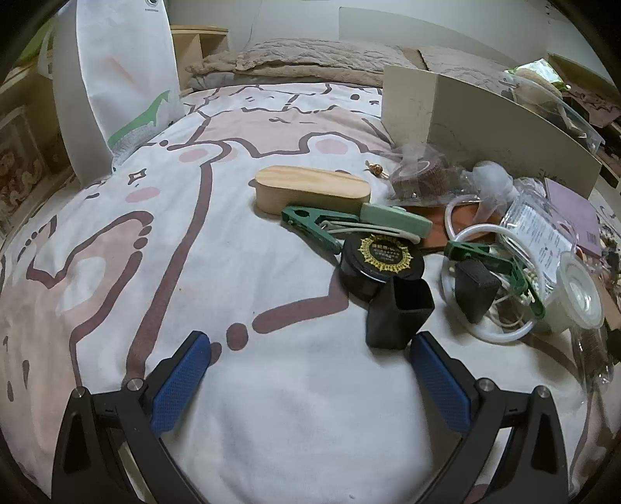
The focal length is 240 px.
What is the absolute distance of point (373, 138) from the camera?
0.299 metres

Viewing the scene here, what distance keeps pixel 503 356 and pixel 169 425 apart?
0.166 meters

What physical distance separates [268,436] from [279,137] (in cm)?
33.0

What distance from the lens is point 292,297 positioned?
0.125 m

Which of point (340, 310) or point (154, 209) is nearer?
point (340, 310)

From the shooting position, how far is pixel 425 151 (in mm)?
169

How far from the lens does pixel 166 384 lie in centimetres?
6.7

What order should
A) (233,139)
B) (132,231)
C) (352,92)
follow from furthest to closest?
(352,92)
(233,139)
(132,231)

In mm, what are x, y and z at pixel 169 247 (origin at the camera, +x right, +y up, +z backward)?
(-95, 13, -145)

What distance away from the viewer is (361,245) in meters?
0.132

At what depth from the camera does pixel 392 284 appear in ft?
0.334

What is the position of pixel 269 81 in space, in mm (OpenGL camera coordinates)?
(-133, 635, -632)

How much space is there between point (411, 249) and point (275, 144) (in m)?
0.228

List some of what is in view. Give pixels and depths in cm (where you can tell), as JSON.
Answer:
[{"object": "bedspread", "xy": [194, 271], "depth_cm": 13.2}, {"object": "clear jar", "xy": [578, 298]}]

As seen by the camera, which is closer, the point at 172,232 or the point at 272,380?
the point at 272,380

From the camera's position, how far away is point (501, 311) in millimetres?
116

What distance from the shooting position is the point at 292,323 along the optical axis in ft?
0.376
